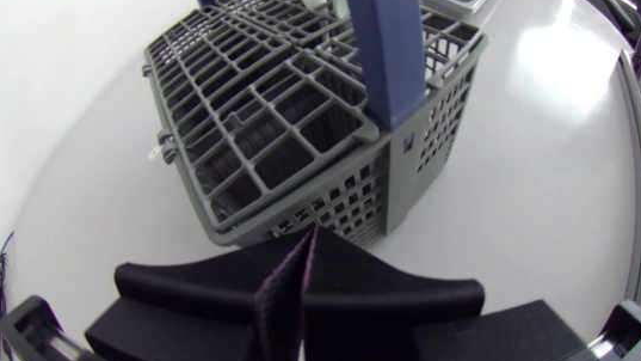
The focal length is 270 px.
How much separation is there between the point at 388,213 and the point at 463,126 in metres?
0.131

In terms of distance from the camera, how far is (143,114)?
1.123 ft

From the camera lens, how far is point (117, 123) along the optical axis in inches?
13.93

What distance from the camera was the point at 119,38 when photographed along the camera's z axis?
0.429 m

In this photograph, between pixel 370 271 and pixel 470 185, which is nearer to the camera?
pixel 370 271

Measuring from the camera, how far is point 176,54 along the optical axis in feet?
0.466

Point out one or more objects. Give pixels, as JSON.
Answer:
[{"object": "basket", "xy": [306, 122]}]

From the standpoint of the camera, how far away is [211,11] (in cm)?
16.2

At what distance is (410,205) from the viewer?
171 mm

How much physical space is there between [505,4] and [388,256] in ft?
1.557

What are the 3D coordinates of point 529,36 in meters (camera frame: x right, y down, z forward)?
(0.305, -0.205, 0.264)

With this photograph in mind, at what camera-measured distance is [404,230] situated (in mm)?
185

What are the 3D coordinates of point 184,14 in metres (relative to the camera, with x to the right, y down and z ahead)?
(-0.351, -0.408, 0.527)

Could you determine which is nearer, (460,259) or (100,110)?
(460,259)

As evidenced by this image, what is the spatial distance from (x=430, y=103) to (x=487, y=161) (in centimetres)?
13.5

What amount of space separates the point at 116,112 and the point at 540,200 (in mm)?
601

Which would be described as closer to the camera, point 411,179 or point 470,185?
point 411,179

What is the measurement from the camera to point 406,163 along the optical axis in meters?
0.119
